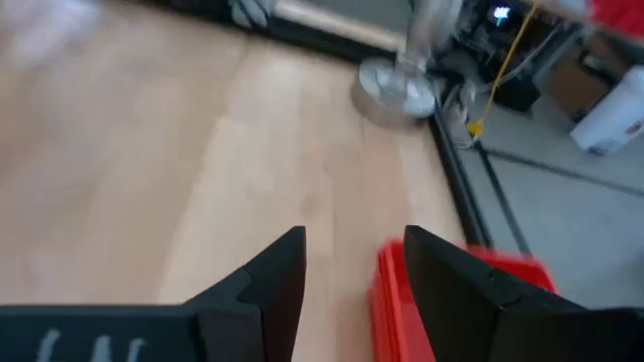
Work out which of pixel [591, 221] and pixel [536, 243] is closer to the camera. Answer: Pixel [536, 243] is in front.
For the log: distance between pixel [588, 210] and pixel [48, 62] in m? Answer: Approximately 2.66 m.
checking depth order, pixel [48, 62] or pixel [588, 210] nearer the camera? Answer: It looks like pixel [48, 62] is nearer.
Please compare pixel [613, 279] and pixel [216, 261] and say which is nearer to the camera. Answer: Closer: pixel [216, 261]
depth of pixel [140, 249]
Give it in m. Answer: The camera is 0.26 m from pixel [140, 249].
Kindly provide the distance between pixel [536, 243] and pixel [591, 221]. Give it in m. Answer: My estimate is 0.61 m.
